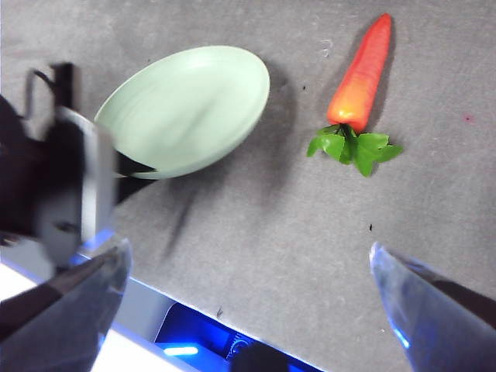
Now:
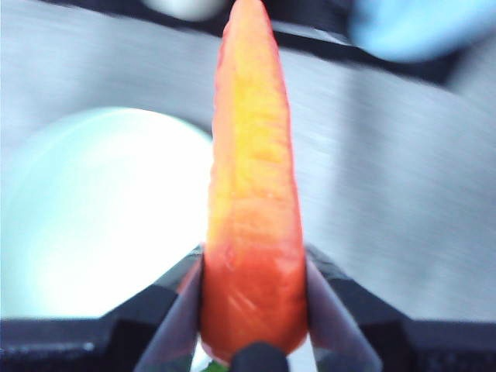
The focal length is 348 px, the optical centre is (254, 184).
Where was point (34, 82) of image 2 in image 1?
[128, 39]
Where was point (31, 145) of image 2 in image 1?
[130, 77]
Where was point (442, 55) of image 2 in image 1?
out of view
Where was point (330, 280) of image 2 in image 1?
on the gripper
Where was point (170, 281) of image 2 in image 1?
on the gripper
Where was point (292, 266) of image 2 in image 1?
moved
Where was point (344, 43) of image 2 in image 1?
out of view
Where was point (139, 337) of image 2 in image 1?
on the gripper
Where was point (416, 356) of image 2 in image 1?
on the gripper
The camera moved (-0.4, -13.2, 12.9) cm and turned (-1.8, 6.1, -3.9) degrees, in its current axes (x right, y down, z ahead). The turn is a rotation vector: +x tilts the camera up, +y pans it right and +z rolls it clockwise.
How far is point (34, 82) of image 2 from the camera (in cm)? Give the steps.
Match in image 1: (128, 39)
Lens distortion: small
With the camera's turn undone = (128, 39) rotated by (1.8, -6.1, 3.9) degrees = (93, 9)
Shift in y = 9 − 82 = -73 px
Pixels from centre = 9 − 184 = -175 px
Depth = (focal length × move down − pixels from centre × move ahead) ÷ shift = (348 × (-13.2) − (-175) × 12.9) ÷ (-73) = (-4593.6 − (-2257.5)) ÷ (-73) = -2336.1 ÷ (-73) = 32.0 cm
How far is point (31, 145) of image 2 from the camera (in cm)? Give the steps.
Match in image 1: (130, 77)
Lens distortion: small
With the camera's turn undone = (130, 77) rotated by (1.8, -6.1, 3.9) degrees = (93, 50)
Shift in y = 50 − 145 = -95 px
Pixels from centre = 50 − 184 = -134 px
Depth = (focal length × move down − pixels from centre × move ahead) ÷ shift = (348 × (-13.2) − (-134) × 12.9) ÷ (-95) = (-4593.6 − (-1728.6)) ÷ (-95) = -2865 ÷ (-95) = 30.2 cm
